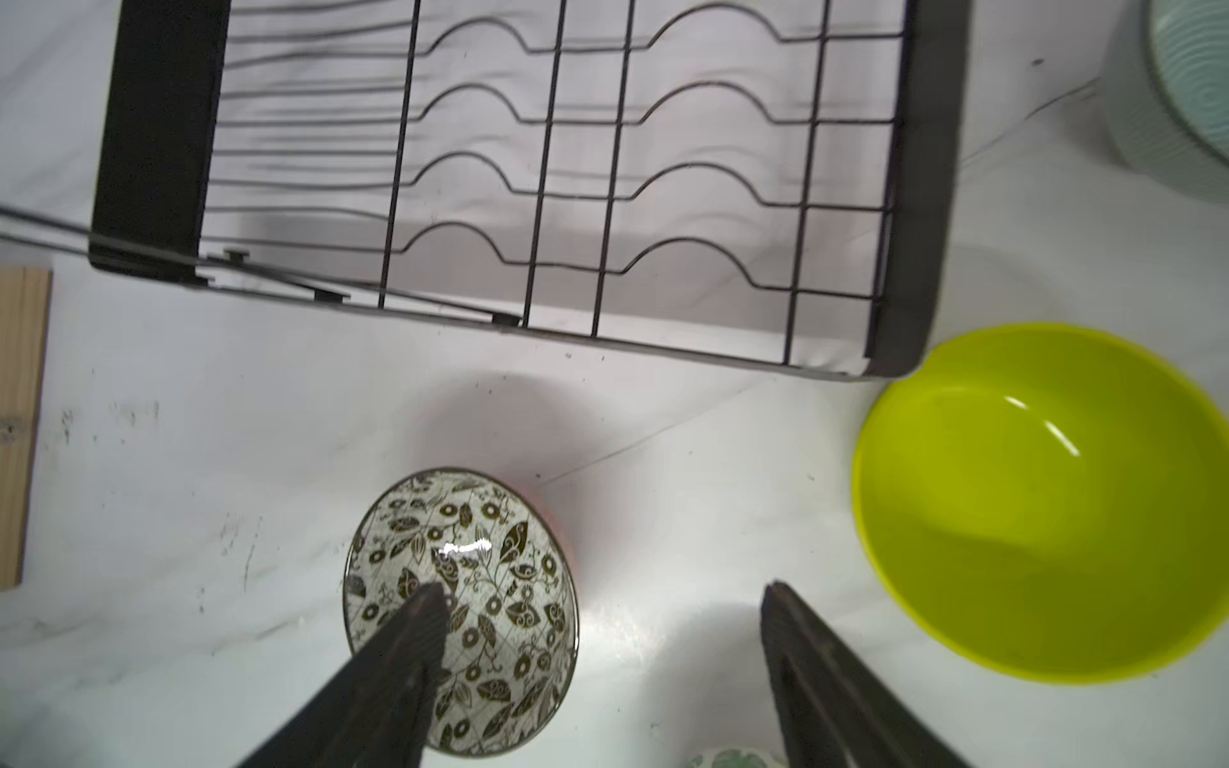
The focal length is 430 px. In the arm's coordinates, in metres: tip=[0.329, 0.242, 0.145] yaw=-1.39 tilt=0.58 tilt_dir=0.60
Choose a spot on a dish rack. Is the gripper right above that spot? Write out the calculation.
Dish rack: at (659, 177)
Where the gripper would land: (660, 483)
Offset right in the picture: about 0.002 m
Offset up in the picture: about 0.146 m
Picture right, in the arm's axes = (cos(yaw), sin(yaw)) = (cos(-1.39), sin(-1.39)) = (0.180, -0.984)
Picture up, in the arm's axes = (-sin(yaw), cos(yaw)) = (0.984, 0.180)
Move = offset right * picture right + offset up * picture up = 0.002 * (0.180, -0.984) + 0.146 * (0.984, 0.180) = (0.144, 0.024) m
Target = tip + move = (0.329, 0.242) + (0.144, 0.024) = (0.473, 0.266) m
Distance to move = sqrt(0.144^2 + 0.024^2) = 0.146 m
Lined up (within 0.02 m)? 0.146 >= 0.02, so no
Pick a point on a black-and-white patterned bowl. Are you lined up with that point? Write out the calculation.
Black-and-white patterned bowl: at (450, 529)
Where the gripper would land: (660, 483)
Offset right in the picture: about -0.116 m
Offset up in the picture: about -0.027 m
Picture right, in the arm's axes = (cos(yaw), sin(yaw)) = (cos(-1.39), sin(-1.39)) = (0.180, -0.984)
Picture up, in the arm's axes = (-sin(yaw), cos(yaw)) = (0.984, 0.180)
Move = offset right * picture right + offset up * picture up = -0.116 * (0.180, -0.984) + (-0.027) * (0.984, 0.180) = (-0.047, 0.109) m
Target = tip + move = (0.329, 0.242) + (-0.047, 0.109) = (0.282, 0.351) m
Distance to move = sqrt((-0.047)^2 + 0.109^2) = 0.119 m
Lined up (within 0.02 m)? 0.119 >= 0.02, so no
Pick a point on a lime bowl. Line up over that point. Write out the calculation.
Lime bowl: at (1043, 454)
Where the gripper would land: (660, 483)
Offset right in the picture: about 0.157 m
Offset up in the picture: about 0.020 m
Picture right, in the arm's axes = (cos(yaw), sin(yaw)) = (cos(-1.39), sin(-1.39)) = (0.180, -0.984)
Picture up, in the arm's axes = (-sin(yaw), cos(yaw)) = (0.984, 0.180)
Move = offset right * picture right + offset up * picture up = 0.157 * (0.180, -0.984) + 0.020 * (0.984, 0.180) = (0.048, -0.151) m
Target = tip + move = (0.329, 0.242) + (0.048, -0.151) = (0.377, 0.091) m
Distance to move = sqrt(0.048^2 + (-0.151)^2) = 0.158 m
Lined up before the move (within 0.02 m)? 0.158 >= 0.02, so no
